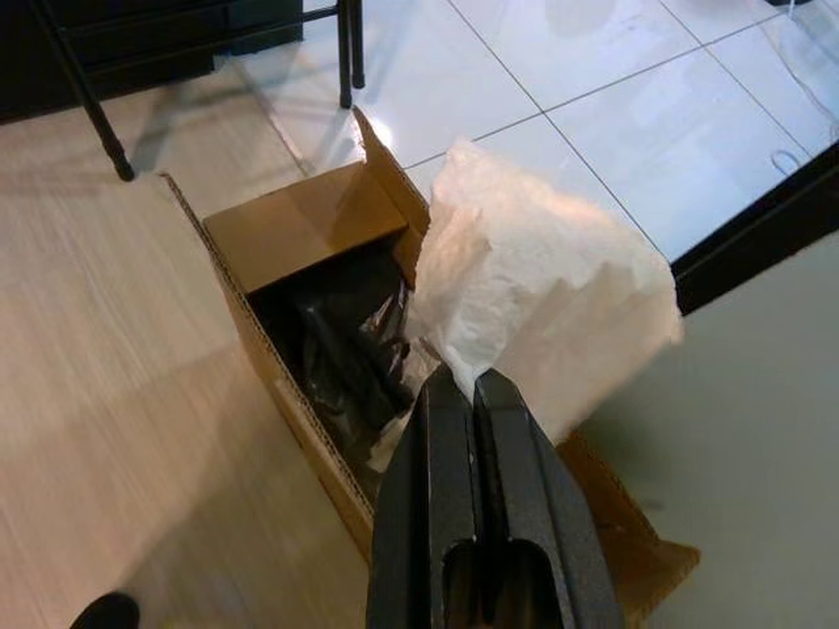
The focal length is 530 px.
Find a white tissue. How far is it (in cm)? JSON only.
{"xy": [543, 291], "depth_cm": 10.8}
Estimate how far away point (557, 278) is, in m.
0.110
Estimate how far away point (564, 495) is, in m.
0.072
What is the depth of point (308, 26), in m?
1.007
